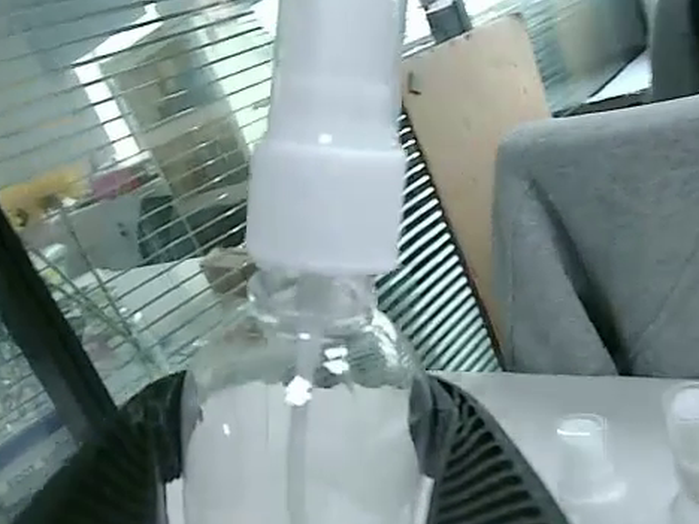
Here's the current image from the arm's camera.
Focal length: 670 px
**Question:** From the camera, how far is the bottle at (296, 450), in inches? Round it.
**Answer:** 4 inches

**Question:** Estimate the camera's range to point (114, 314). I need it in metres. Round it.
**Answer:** 0.84 metres

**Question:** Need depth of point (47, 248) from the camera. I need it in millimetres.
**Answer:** 803 millimetres

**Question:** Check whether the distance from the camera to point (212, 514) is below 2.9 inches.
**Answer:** no

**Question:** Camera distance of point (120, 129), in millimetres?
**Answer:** 871 millimetres

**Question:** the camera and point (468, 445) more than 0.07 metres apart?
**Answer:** yes

